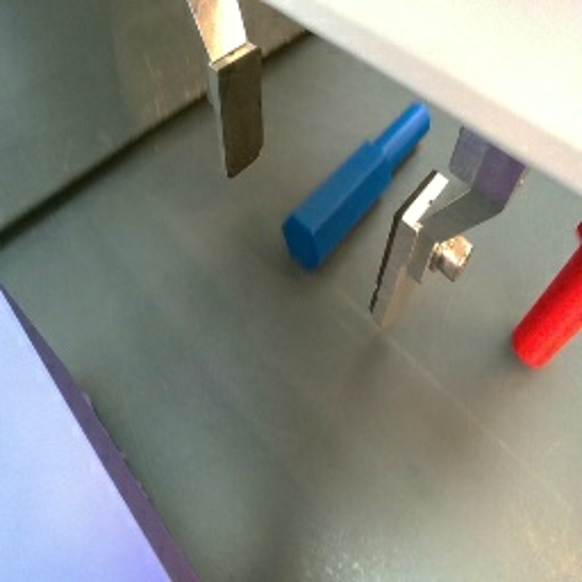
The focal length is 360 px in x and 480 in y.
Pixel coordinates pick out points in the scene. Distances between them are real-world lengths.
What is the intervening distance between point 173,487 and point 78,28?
166mm

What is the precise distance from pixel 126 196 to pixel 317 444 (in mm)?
131

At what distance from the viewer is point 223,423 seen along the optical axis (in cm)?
12.9

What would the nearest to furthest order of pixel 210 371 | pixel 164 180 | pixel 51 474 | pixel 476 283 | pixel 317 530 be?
1. pixel 51 474
2. pixel 317 530
3. pixel 210 371
4. pixel 476 283
5. pixel 164 180

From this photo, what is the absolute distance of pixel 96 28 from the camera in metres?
0.174

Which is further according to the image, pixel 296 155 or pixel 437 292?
pixel 296 155

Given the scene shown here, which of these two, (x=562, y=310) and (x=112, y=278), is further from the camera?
(x=112, y=278)

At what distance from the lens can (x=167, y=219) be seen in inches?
6.82

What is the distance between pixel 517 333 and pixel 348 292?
0.070 meters

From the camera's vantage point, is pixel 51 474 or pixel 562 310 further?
pixel 562 310

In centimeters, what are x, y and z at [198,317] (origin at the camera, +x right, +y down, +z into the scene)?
(-3.6, 0.7, 14.9)

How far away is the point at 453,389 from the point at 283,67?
185 millimetres

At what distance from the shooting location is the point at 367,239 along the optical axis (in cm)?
17.1

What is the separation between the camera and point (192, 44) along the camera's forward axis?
0.202 m

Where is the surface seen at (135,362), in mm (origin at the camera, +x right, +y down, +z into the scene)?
(-58, 20, 139)

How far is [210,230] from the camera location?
0.559 ft

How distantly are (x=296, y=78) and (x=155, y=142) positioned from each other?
0.096 meters

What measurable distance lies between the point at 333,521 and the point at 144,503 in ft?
0.193

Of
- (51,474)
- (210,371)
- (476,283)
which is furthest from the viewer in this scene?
(476,283)

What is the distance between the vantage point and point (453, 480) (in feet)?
0.401

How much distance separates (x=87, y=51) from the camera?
0.567 ft

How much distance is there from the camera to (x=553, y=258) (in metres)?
0.169

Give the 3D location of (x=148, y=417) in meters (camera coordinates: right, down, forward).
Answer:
(-0.049, 0.034, 0.129)
